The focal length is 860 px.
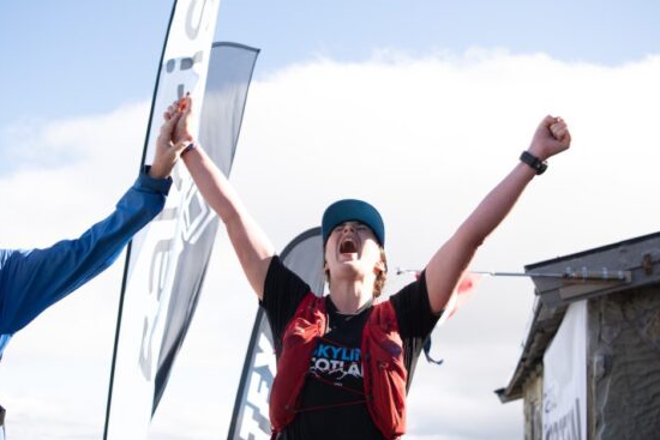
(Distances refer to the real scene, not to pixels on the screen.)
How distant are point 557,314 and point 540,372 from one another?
99.8 inches

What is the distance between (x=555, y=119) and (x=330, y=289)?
960 millimetres

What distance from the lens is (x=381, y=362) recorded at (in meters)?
2.66

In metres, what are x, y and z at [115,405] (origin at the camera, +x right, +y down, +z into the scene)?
(-1.16, 1.00, 4.61)

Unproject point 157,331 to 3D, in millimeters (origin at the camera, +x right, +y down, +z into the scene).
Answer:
(-976, 632, 4849)

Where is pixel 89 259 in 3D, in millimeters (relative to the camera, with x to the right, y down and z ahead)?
(-748, 123, 2649)

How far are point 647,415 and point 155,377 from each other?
442cm

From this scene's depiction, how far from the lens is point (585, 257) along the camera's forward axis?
7456mm

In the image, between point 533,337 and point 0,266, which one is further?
point 533,337

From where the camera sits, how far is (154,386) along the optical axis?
4.79m

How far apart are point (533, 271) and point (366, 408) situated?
17.4 ft

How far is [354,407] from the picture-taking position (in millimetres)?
2650

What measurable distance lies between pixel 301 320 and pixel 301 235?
388 cm

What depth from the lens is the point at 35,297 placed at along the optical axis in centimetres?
259

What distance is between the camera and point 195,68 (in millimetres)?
5059

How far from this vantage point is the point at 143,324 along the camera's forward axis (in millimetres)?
4814

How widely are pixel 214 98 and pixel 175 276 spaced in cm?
129

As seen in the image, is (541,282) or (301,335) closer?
(301,335)

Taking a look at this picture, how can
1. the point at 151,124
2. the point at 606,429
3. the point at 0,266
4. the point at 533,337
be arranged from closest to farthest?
the point at 0,266
the point at 151,124
the point at 606,429
the point at 533,337

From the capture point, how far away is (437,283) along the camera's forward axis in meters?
2.82

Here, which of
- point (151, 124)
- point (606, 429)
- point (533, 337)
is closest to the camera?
point (151, 124)

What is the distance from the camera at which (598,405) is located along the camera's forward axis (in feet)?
23.9
